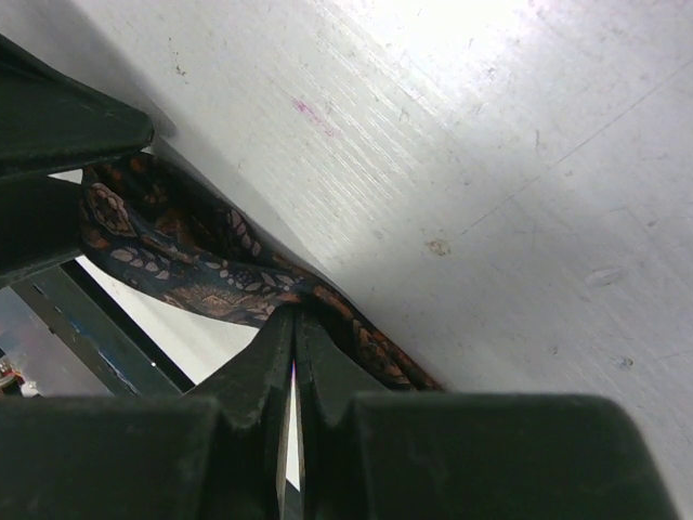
What's the range from the camera to the spot at pixel 420,37 in millimetres?
84 millimeters.

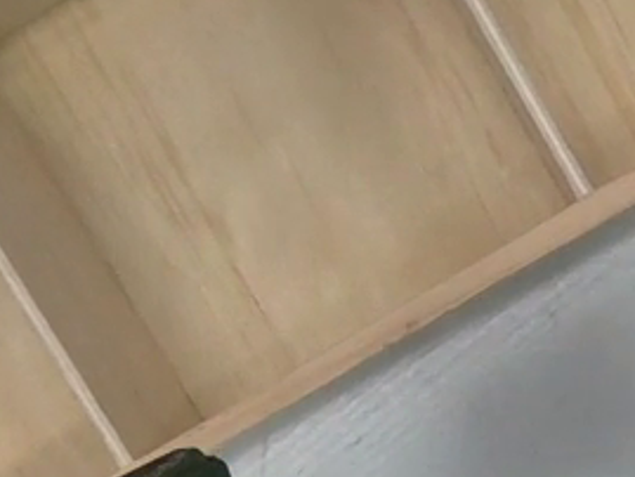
What's the range from the camera to the spot at pixel 447,173 in millimetres?
250 millimeters.

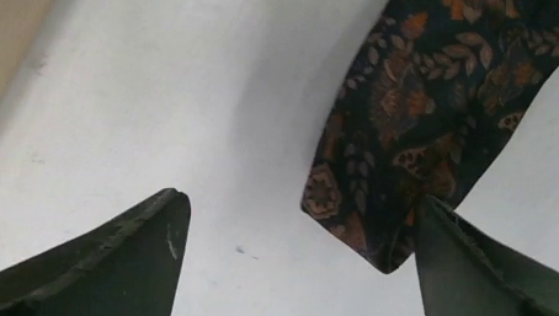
What's the range from the camera to the spot at pixel 186,134 in millimetres?
187 millimeters.

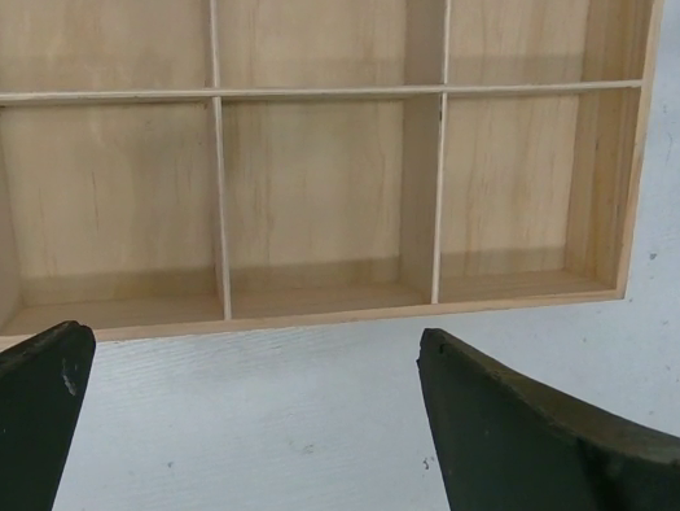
What's the range from the camera to the spot at pixel 654,419 in millimetres?
421 millimeters.

